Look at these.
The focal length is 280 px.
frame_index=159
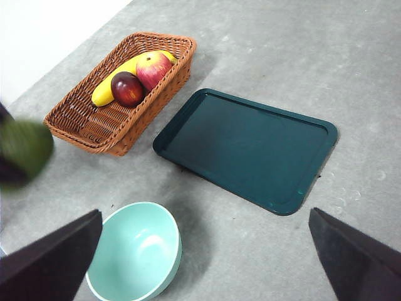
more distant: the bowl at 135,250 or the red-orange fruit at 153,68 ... The red-orange fruit
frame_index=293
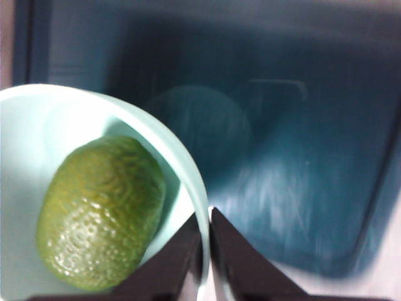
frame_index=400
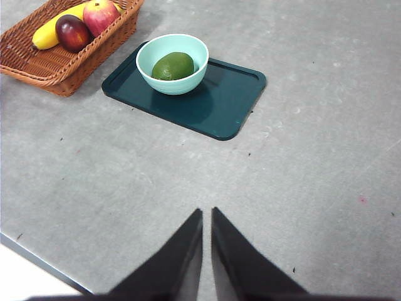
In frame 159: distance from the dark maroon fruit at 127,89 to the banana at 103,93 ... 6.5 cm
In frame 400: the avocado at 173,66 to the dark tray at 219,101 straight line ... 9.5 cm
